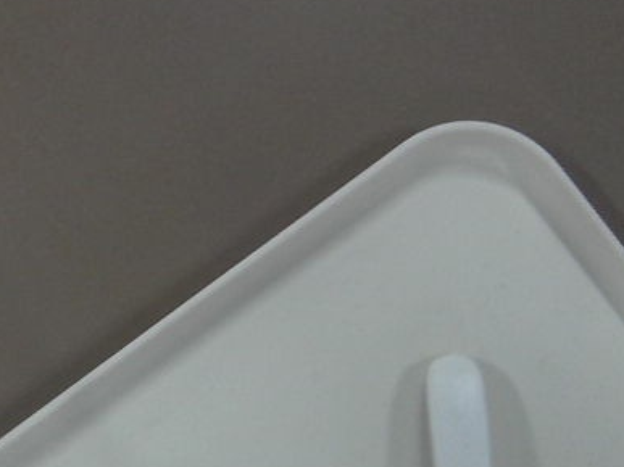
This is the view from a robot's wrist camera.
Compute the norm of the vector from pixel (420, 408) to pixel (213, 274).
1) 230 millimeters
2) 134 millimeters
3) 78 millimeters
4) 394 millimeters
3)
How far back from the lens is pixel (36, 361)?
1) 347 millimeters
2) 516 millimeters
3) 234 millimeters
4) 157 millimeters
3)
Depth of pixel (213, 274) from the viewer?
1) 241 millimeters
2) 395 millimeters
1)
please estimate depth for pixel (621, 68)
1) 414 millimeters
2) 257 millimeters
2)
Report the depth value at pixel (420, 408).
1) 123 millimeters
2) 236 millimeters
2)
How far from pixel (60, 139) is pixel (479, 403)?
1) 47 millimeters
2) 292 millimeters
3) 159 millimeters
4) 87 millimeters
3)
